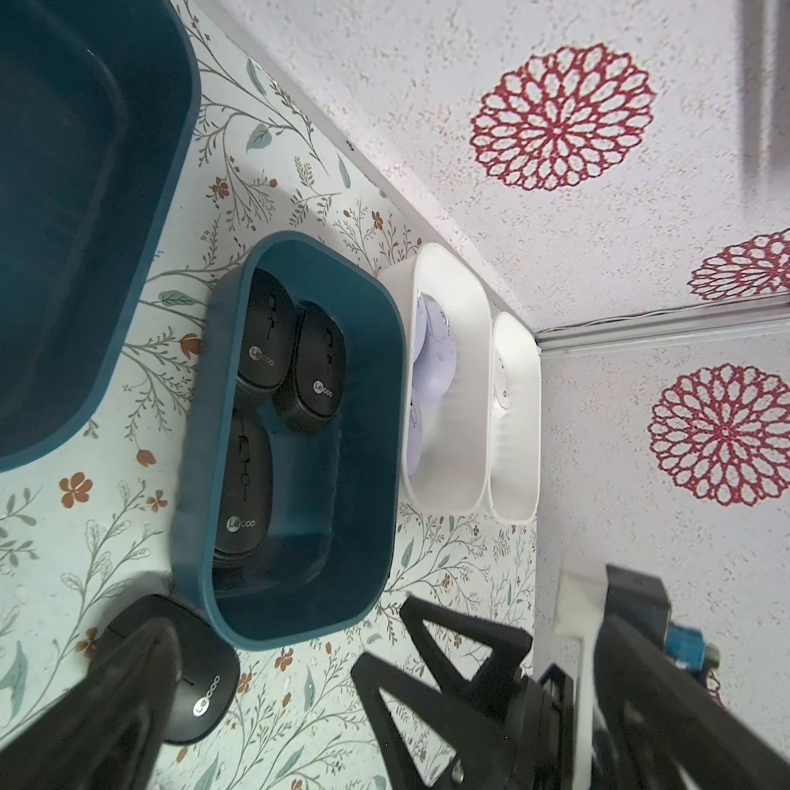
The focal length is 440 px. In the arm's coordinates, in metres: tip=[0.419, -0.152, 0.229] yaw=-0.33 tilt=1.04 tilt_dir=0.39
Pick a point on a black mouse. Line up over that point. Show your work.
Black mouse: at (245, 511)
Where the gripper would land: (58, 532)
Offset right in the picture ≈ 0.089 m
Offset up in the picture ≈ 0.004 m
Picture right, in the arm's axes = (cos(yaw), sin(yaw)) = (cos(-0.33), sin(-0.33)) = (0.946, -0.324)
Picture up, in the arm's axes = (-sin(yaw), cos(yaw)) = (0.324, 0.946)
Move = offset right * picture right + offset up * picture up = 0.089 * (0.946, -0.324) + 0.004 * (0.324, 0.946) = (0.085, -0.025) m
Target = tip + move = (0.419, -0.152) + (0.085, -0.025) = (0.504, -0.177) m
Distance to move = sqrt(0.085^2 + (-0.025)^2) = 0.089 m
Already lined up (within 0.02 m)? 0.089 >= 0.02, so no
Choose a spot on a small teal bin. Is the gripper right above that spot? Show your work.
Small teal bin: at (311, 582)
Where the gripper would land: (58, 532)
Offset right in the picture ≈ 0.170 m
Offset up in the picture ≈ -0.058 m
Picture right, in the arm's axes = (cos(yaw), sin(yaw)) = (cos(-0.33), sin(-0.33)) = (0.946, -0.324)
Picture up, in the arm's axes = (-sin(yaw), cos(yaw)) = (0.324, 0.946)
Move = offset right * picture right + offset up * picture up = 0.170 * (0.946, -0.324) + (-0.058) * (0.324, 0.946) = (0.142, -0.110) m
Target = tip + move = (0.419, -0.152) + (0.142, -0.110) = (0.561, -0.262) m
Distance to move = sqrt(0.142^2 + (-0.110)^2) = 0.180 m
Lined up (within 0.02 m)? 0.180 >= 0.02, so no
